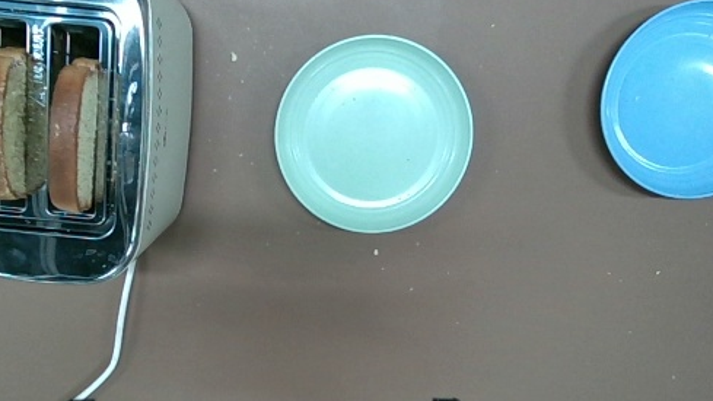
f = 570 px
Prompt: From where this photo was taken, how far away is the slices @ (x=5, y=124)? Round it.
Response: 37 centimetres

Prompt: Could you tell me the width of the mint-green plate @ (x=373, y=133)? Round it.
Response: 20 centimetres

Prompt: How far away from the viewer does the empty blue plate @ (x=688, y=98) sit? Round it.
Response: 57 centimetres

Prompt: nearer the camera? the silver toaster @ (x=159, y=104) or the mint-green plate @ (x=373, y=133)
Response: The silver toaster

